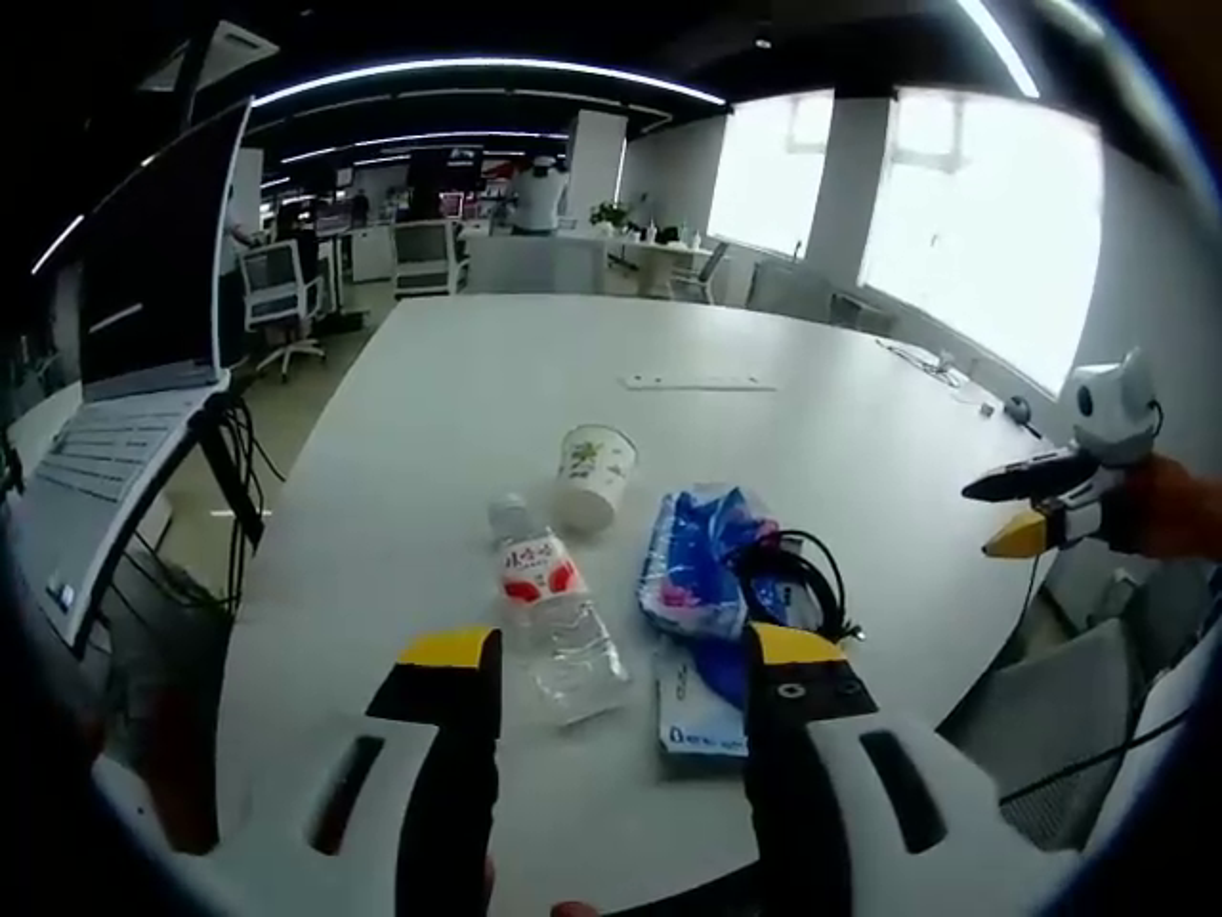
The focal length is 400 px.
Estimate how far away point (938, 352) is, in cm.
194.0
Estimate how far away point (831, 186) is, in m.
2.408
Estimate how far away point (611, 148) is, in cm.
452.9
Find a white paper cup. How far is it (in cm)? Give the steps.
Position in the image: (596, 453)
Endpoints: (573, 527), (607, 426)
Span in the image = sqrt((607 - 573)^2 + (527 - 426)^2) = 107 px
Physical span: about 9.7 cm
Depth = focal length * physical span / span in the image = 400 * 9.7 / 107 = 36.3 cm
